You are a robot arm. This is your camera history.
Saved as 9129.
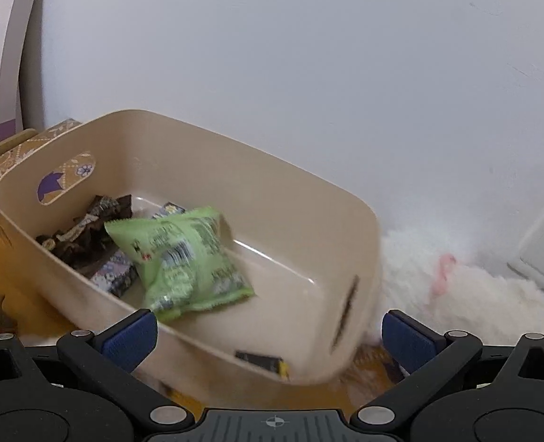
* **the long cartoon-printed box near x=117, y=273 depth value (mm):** 295
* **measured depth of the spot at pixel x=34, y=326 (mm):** 257
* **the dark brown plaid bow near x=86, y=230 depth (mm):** 304
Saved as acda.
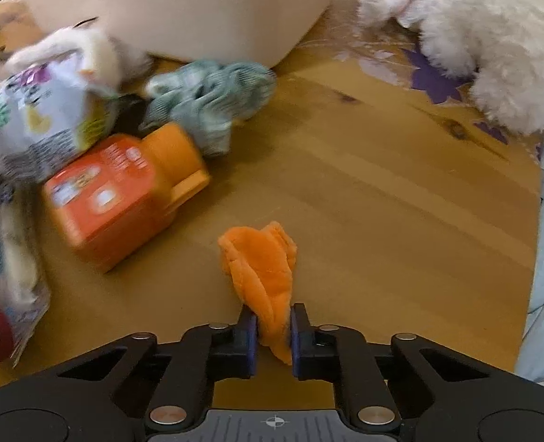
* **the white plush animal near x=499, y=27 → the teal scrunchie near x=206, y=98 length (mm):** 206
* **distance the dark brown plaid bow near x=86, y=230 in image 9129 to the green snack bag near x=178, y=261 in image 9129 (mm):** 105
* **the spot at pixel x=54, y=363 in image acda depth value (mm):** 152
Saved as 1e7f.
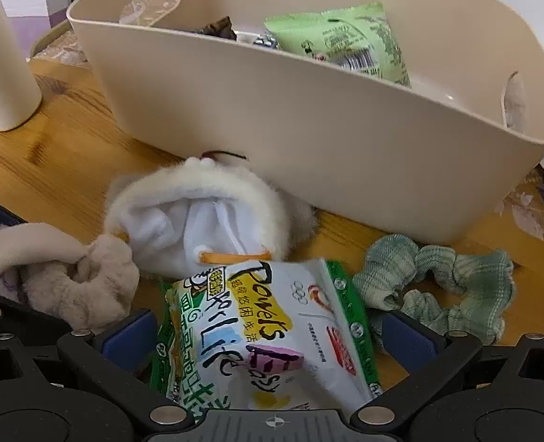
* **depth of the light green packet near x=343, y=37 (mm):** 217
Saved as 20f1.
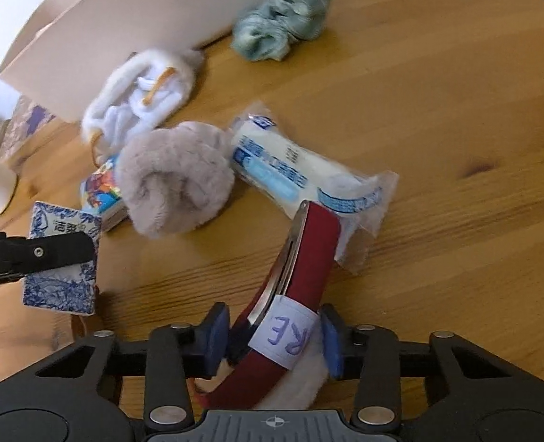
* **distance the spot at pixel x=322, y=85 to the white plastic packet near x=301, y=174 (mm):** 87
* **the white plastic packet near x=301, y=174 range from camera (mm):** 181
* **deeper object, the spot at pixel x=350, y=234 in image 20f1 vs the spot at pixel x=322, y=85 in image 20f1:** spot at pixel x=322, y=85 in image 20f1
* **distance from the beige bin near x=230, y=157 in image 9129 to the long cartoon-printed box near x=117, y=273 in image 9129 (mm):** 154
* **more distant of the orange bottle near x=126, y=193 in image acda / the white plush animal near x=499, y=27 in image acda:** white plush animal
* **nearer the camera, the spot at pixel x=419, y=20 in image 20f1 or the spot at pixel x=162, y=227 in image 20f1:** spot at pixel x=162, y=227 in image 20f1
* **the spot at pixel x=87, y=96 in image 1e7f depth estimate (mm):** 294
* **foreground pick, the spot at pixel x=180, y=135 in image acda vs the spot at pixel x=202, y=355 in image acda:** spot at pixel x=202, y=355 in image acda
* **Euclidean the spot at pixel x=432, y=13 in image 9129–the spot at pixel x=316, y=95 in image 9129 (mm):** 150
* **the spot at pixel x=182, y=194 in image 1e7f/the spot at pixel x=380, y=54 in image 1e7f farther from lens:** spot at pixel x=380, y=54 in image 1e7f
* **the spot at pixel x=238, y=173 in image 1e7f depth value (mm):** 188
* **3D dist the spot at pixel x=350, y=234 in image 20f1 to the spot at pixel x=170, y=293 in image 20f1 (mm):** 116
